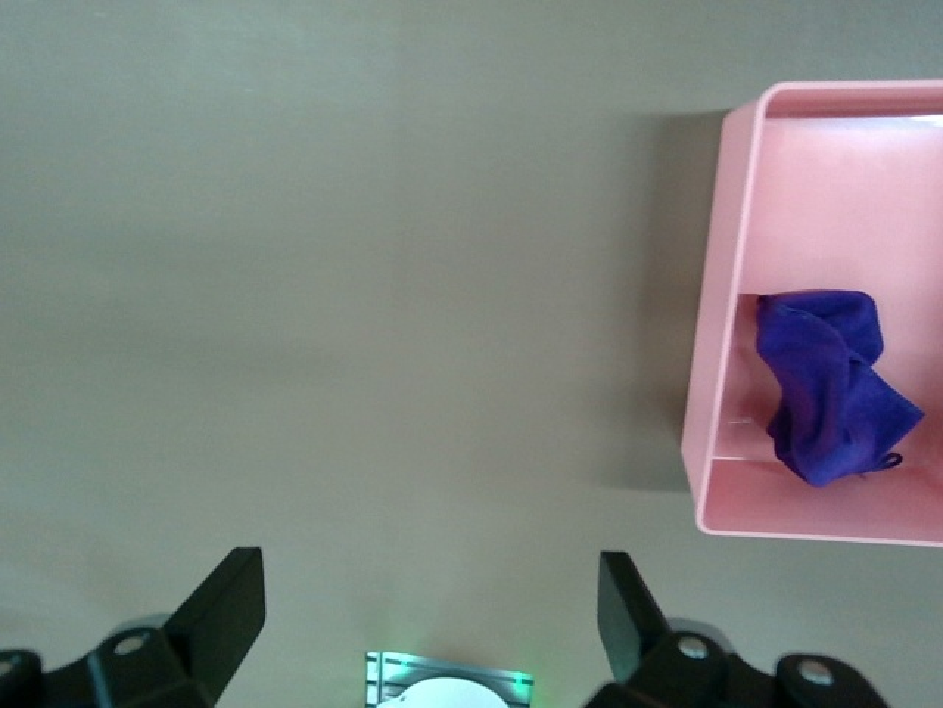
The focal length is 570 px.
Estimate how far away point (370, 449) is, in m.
0.567
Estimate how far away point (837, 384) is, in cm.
44.2
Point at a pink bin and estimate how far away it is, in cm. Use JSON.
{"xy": [715, 384], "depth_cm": 41.7}
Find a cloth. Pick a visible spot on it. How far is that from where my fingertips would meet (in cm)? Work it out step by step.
Where the fingertips would meet: at (437, 564), depth ≈ 16.4 cm
Cloth: at (825, 384), depth ≈ 44.7 cm
Ahead = object depth - fingertip depth = 44.7 - 16.4 = 28.3 cm
Right of the fingertips ≈ 28.8 cm
Down from the fingertips ≈ -3.8 cm
Total distance = √(ahead² + right² + down²) = √(28.3² + 28.8² + (-3.8)²) = 40.6 cm
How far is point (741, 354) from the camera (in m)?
0.496
